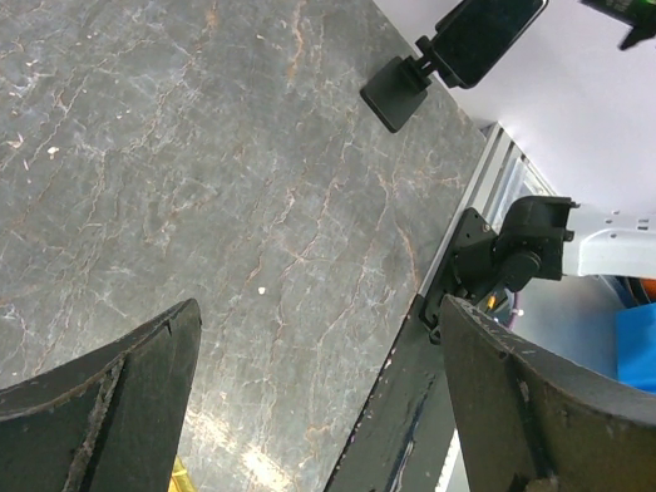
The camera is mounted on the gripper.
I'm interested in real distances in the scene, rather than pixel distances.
Question: What is the distance between the spot at x=79, y=97 and the spot at x=481, y=203, measured point to point?
Answer: It comes to 52.2 cm.

Question: Would you say the spot at x=312, y=403 lies more than 110 cm from where the camera is? Return a boolean.
Answer: false

Question: What's nearer the camera in this picture, the spot at x=235, y=20 or the spot at x=481, y=203?
Answer: The spot at x=235, y=20, I think.

Question: Now determine: the spot at x=565, y=350 or the spot at x=167, y=242, which is farther from the camera?
Answer: The farther one is the spot at x=565, y=350.

Question: Give the depth of the spot at x=182, y=197 relative to the camera.
Answer: Close to 42.8 cm.

